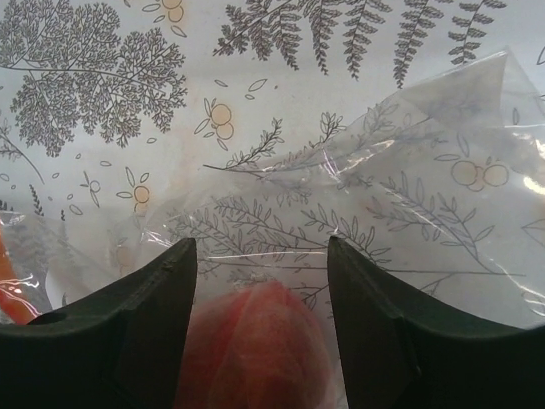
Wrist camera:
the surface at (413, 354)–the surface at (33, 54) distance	24.2 cm
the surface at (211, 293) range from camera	19.5 cm
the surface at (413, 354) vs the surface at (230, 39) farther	the surface at (230, 39)
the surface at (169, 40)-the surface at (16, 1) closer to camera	the surface at (169, 40)
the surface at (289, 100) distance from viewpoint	16.7 cm
